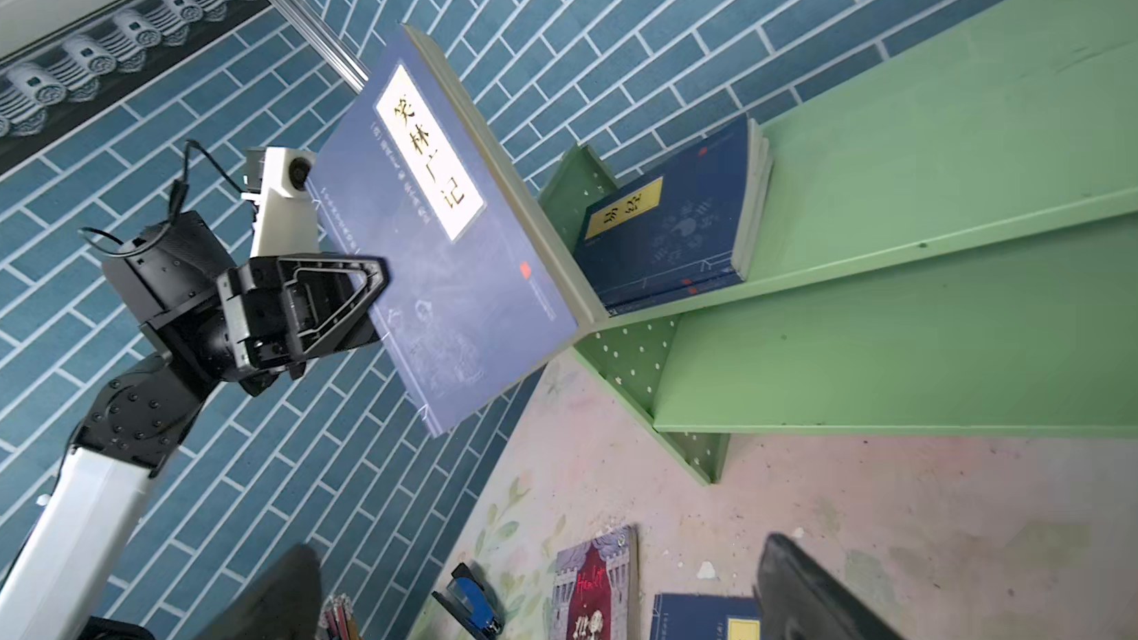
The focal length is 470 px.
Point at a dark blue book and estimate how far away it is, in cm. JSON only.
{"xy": [486, 302], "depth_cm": 24.2}
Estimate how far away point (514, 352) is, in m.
0.235
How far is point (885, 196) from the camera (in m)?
0.261
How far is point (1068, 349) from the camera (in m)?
0.284
